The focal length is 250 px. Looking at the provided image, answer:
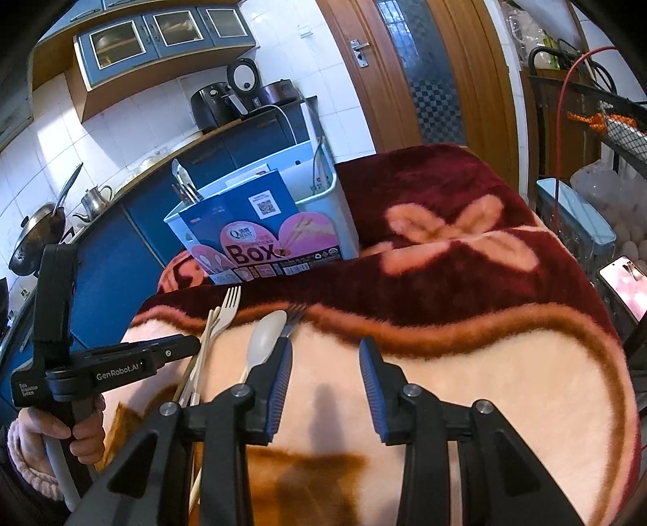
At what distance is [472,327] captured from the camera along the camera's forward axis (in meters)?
0.138

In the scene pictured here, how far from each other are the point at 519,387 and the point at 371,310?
118mm

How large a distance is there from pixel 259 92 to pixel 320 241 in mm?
1373

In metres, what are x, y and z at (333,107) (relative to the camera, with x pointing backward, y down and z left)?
(-1.228, -1.039, -0.052)

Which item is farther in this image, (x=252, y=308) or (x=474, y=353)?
(x=252, y=308)

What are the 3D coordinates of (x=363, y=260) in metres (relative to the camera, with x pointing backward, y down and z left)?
(-0.224, -0.019, -0.035)

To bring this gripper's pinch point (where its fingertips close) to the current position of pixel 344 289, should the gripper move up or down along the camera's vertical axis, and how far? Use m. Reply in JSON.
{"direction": "up", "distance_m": 0.029}

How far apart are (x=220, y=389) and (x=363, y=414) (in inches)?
4.51

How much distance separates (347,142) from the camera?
1.370 meters

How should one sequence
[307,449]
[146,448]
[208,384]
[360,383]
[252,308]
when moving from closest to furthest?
[146,448] → [307,449] → [360,383] → [208,384] → [252,308]

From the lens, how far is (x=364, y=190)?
0.336 metres

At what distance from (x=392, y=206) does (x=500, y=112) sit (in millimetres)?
1242

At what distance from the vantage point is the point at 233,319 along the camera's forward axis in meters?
0.227

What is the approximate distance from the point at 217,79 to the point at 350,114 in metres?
0.926

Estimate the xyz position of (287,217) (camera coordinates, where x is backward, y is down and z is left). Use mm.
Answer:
(-204, -53, 31)

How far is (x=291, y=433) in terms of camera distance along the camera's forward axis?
0.427 feet

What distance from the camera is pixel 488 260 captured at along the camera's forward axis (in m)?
0.169

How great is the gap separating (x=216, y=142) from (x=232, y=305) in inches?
32.82

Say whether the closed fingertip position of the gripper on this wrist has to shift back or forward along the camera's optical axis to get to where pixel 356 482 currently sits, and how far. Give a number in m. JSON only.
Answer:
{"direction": "back", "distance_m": 0.033}

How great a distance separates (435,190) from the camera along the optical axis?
0.273 meters

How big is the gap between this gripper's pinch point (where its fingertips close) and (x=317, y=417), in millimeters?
46

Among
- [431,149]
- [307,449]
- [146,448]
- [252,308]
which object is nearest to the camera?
[146,448]

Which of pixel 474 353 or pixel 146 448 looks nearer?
pixel 146 448

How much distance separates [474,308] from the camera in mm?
146

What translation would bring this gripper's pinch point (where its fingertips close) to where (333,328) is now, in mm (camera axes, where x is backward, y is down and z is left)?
(-51, -2, -5)

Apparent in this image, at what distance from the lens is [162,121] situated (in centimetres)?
92.9

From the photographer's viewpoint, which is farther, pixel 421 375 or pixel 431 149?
pixel 431 149
